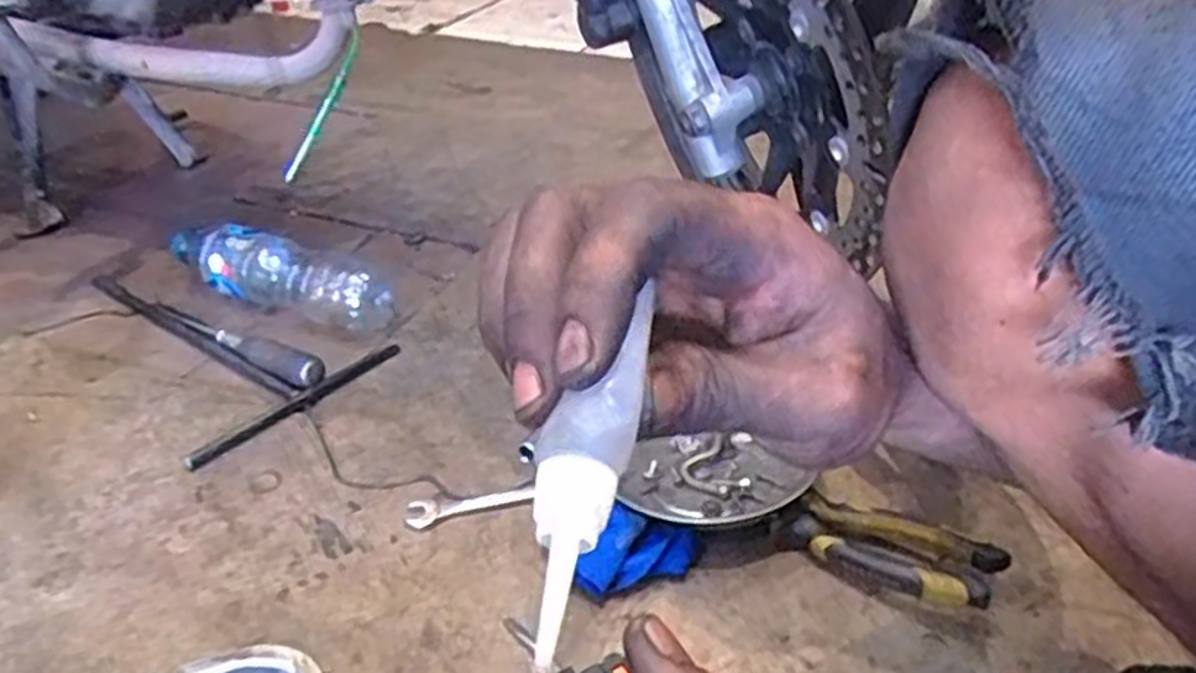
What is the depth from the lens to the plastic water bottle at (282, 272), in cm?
82.3
